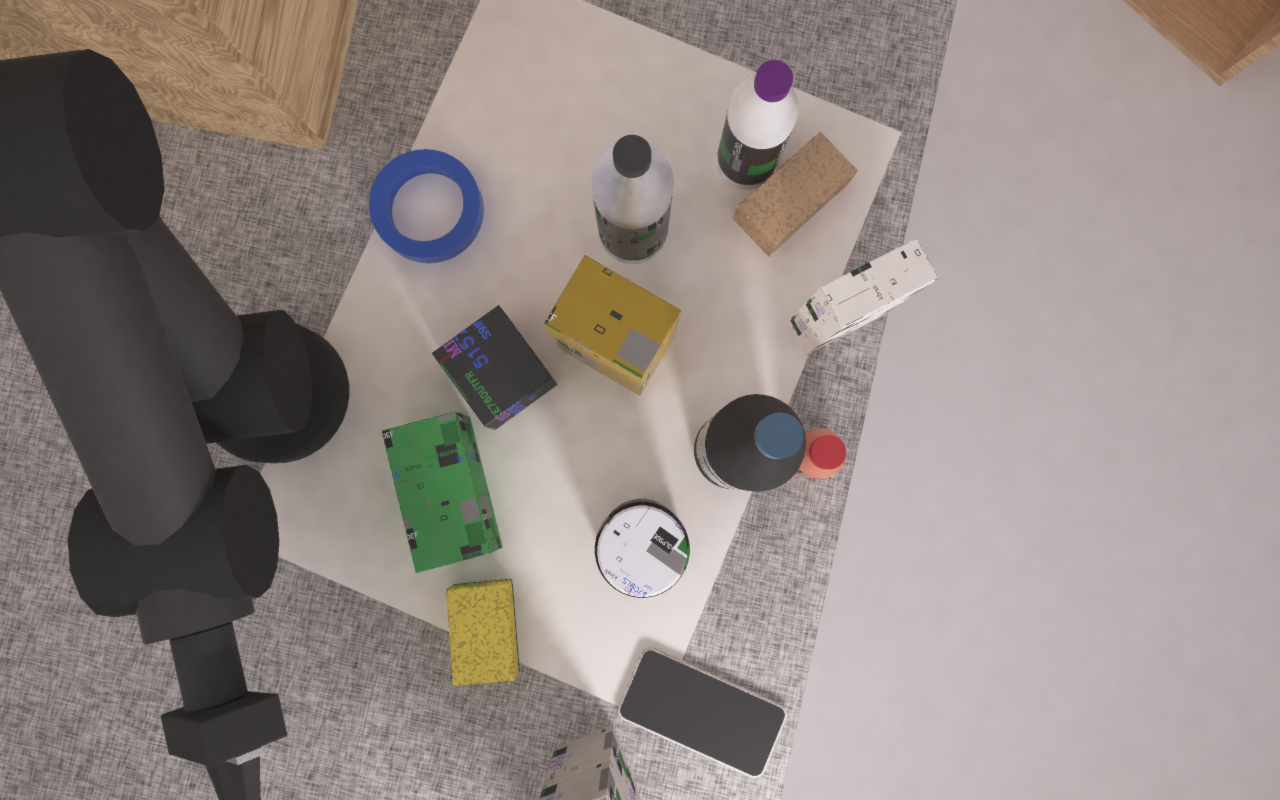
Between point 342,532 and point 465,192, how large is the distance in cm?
35.3

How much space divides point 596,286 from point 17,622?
0.66 m

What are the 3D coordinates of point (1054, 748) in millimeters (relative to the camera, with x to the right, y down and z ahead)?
(723, 608, 1584)

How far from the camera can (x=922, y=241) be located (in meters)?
1.66

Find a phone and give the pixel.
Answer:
(702, 712)

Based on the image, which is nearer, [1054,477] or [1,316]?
[1,316]

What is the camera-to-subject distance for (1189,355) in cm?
164.6

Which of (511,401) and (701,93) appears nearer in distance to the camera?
(511,401)

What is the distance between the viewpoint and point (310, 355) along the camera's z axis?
86.4cm

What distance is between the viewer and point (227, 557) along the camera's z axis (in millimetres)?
670

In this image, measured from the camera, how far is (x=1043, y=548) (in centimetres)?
161.5

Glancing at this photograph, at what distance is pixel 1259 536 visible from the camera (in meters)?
1.62

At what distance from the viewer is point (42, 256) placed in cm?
53.7

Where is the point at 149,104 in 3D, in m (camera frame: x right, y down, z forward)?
(-0.470, -0.283, 0.870)

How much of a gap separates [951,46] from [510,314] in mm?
1209

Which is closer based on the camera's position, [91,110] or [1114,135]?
[91,110]

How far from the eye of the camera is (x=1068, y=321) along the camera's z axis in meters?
1.65

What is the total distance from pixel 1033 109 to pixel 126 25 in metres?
1.52
